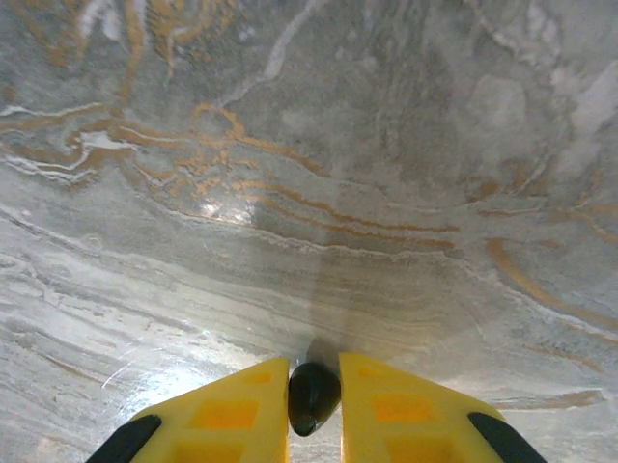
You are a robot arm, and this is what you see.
Do you think the spot at (152, 354) or the spot at (135, 136) is closer to the camera?
=> spot at (135, 136)
What's the z-distance of the spot at (360, 148) from the camera, in centimeters? Leave out the unit.
=> 6.5
Is it the case that the spot at (19, 244) is closer to the camera than the spot at (206, 421)?
=> no
What's the camera depth reading for the spot at (37, 128), in centimeters? Leave out the unit.
=> 7.5
Need depth of the spot at (582, 305) from the camera. Measure in centimeters. Leave out the unit.
=> 7.4
What is the distance between the spot at (152, 354) and the spot at (37, 128), measured point to point, in centimeters? Leave out the unit.
=> 6.6
